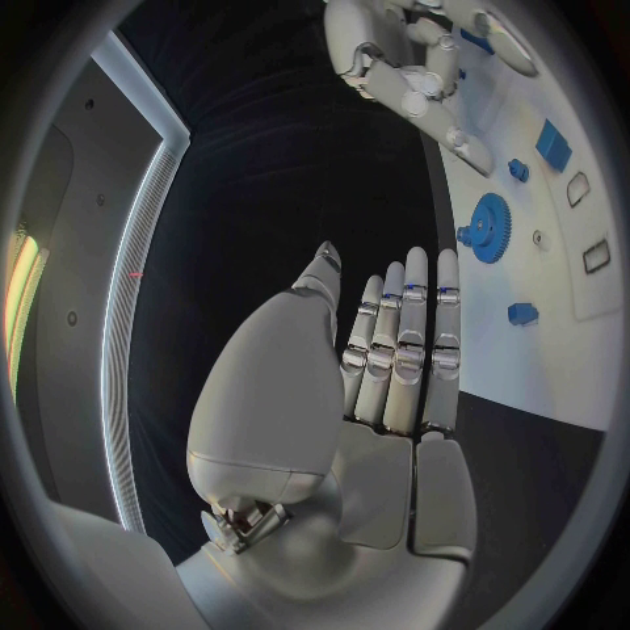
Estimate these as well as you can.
Q: In this picture, how far from the camera is the point at (349, 242)?
A: 0.630 meters
Q: How far does the camera sit from the point at (175, 446)?
A: 0.728 meters
Q: How far back from the lens is the point at (238, 289)?
A: 0.708 meters
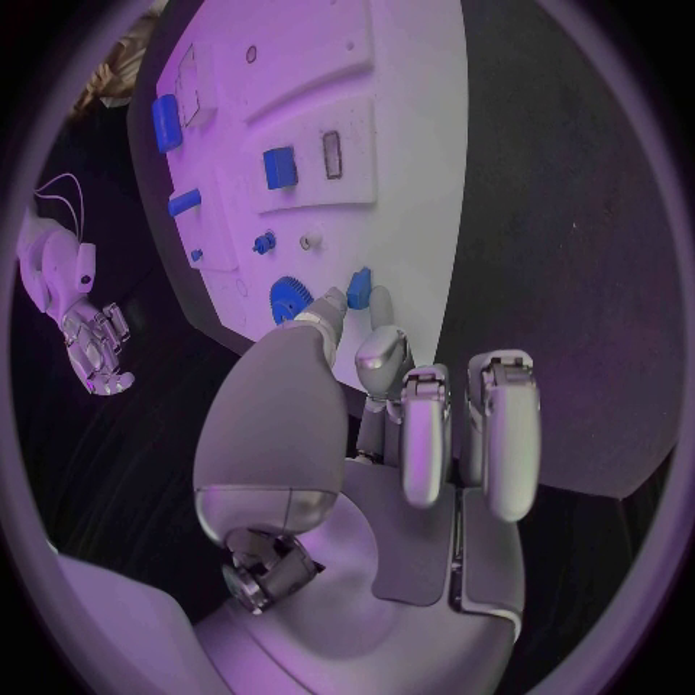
Q: In this picture, how far from the camera is the gear at pixel (290, 300)?
A: 0.192 meters
Q: How far does the camera sit from the point at (462, 242)?
A: 0.116 meters
Q: How far back from the lens is the point at (372, 225)?
A: 0.130 meters
